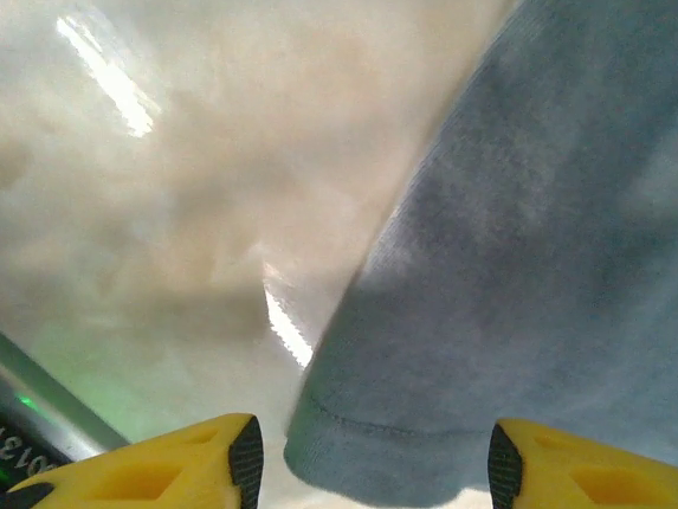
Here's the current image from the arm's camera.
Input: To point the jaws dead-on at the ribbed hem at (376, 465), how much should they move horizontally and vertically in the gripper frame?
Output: right 0.001 metres; down 0.040 metres
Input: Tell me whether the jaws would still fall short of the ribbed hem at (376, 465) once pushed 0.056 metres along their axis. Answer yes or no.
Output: no
